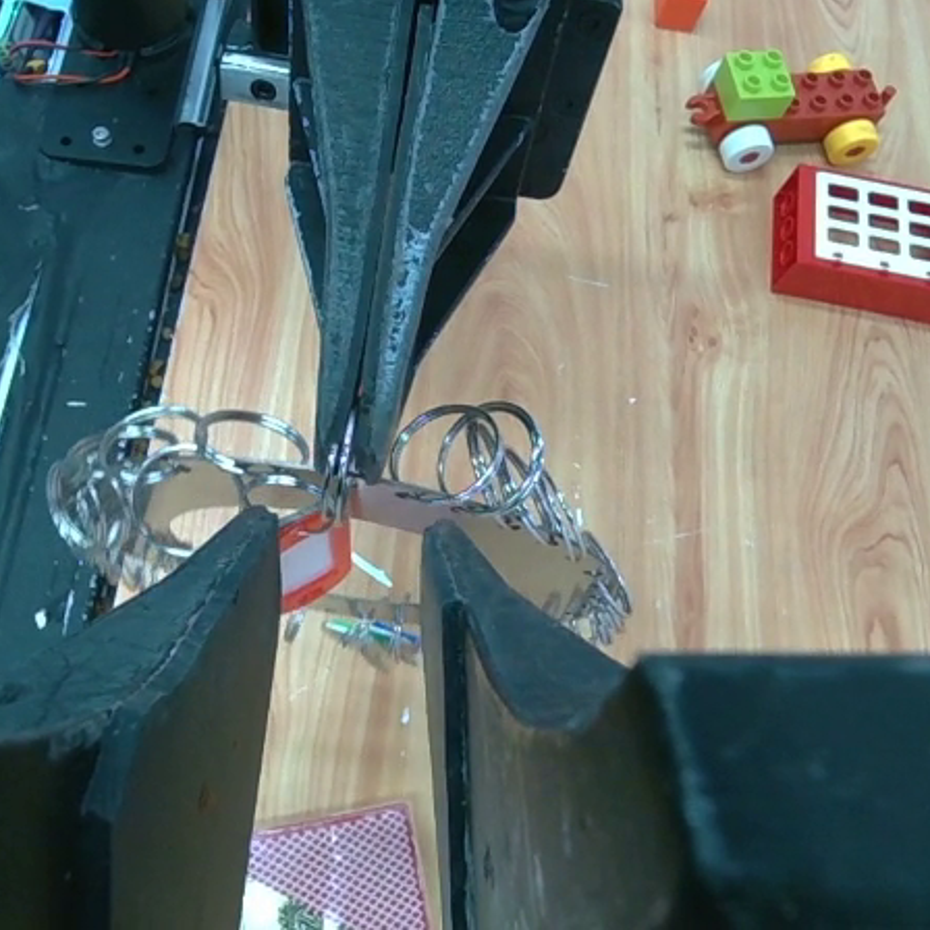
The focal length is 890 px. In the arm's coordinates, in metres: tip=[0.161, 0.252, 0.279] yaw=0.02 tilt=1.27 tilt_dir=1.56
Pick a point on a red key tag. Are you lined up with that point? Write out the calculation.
Red key tag: pixel (316, 546)
Going straight down, the gripper lands at: (341, 561)
Error right in the image ~ -0.005 m
Error up in the image ~ 0.002 m
Image right, in the arm's axes = (cos(yaw), sin(yaw)) = (cos(0.02), sin(0.02)) = (1.000, 0.020)
Image up, in the arm's axes = (-sin(yaw), cos(yaw)) = (-0.020, 1.000)
Move = error right * image right + error up * image up = -0.005 * (1.000, 0.020) + 0.002 * (-0.020, 1.000) = (-0.005, 0.002) m
Goal = tip + move = (0.161, 0.252) + (-0.005, 0.002) = (0.156, 0.254) m
Distance to move = sqrt((-0.005)**2 + 0.002**2) = 0.005 m
Lined up (within 0.02 m)? 0.005 < 0.02, so yes
